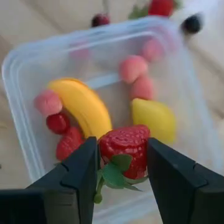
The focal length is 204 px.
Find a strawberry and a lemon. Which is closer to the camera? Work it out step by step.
Strawberry: pixel (124, 144), depth ~ 9.9 cm
Lemon: pixel (153, 118), depth ~ 22.1 cm
Depths: 9.9 < 22.1
Closer to the camera: strawberry
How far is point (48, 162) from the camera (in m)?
0.23
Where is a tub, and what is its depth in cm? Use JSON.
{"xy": [28, 69], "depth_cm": 23.6}
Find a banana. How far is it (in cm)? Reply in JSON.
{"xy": [80, 105], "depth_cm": 20.8}
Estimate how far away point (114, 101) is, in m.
0.25
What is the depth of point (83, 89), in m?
0.21
